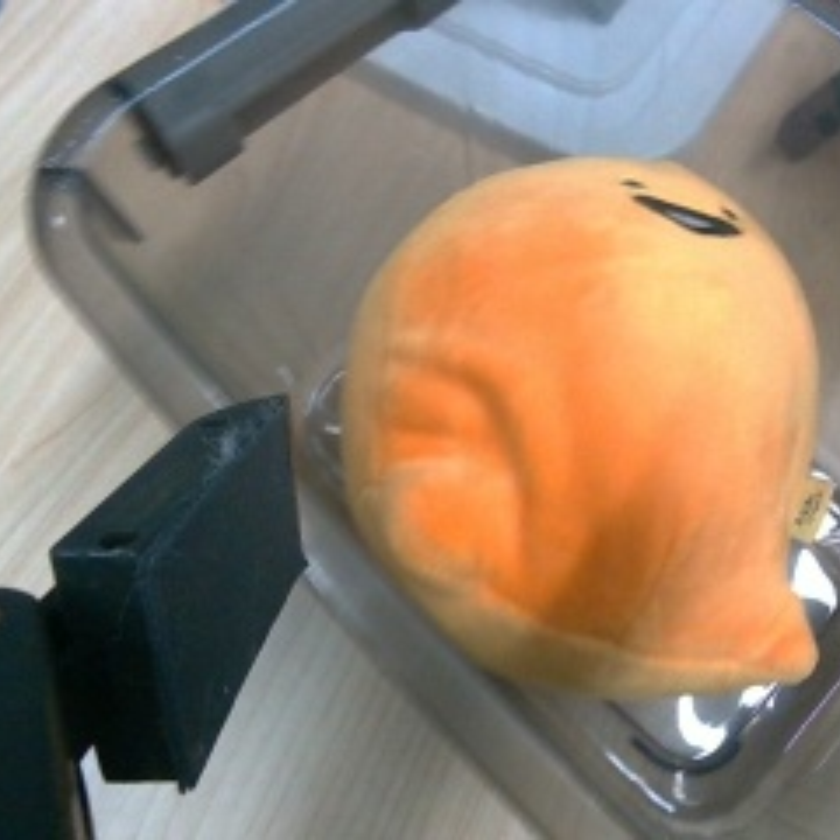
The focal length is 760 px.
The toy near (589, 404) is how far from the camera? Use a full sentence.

The toy near (589, 404) is at a depth of 15.2 centimetres.

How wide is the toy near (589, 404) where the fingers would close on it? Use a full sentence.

A grasp on the toy near (589, 404) requires a jaw opening of about 10.9 centimetres.

